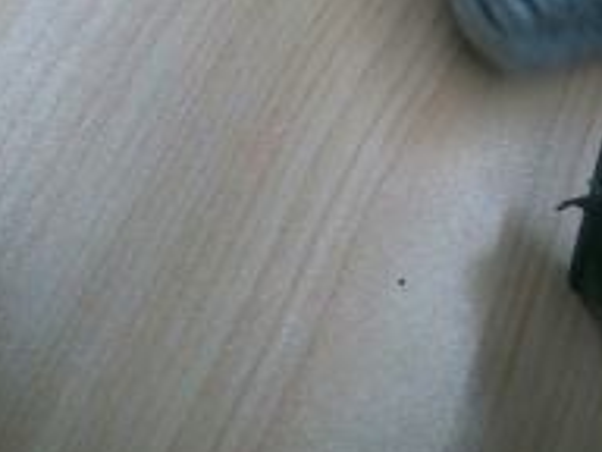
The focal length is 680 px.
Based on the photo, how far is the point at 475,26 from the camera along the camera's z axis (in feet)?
0.356

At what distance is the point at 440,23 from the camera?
0.113 m

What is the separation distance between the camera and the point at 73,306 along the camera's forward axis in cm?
8.9

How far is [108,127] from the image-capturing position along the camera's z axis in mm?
98

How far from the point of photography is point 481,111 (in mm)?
109

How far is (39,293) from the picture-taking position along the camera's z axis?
0.292 feet

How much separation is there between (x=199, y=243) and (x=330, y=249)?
0.061 ft

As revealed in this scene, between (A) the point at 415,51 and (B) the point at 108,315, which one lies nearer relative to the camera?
(B) the point at 108,315

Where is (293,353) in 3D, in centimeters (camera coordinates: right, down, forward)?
(-0.1, 1.7, 9.2)

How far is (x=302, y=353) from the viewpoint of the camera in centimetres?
9.2

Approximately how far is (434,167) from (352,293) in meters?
0.023

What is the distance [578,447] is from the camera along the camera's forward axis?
94 mm

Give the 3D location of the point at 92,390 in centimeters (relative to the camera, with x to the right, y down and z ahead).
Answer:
(-2.7, 2.1, 8.6)

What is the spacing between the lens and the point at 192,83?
0.338 ft

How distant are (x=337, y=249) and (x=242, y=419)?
0.086 ft

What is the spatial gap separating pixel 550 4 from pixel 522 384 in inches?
2.12

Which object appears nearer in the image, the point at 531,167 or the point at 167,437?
the point at 167,437

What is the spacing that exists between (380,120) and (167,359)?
4.8cm

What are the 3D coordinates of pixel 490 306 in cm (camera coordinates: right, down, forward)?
(2.5, 1.1, 9.9)
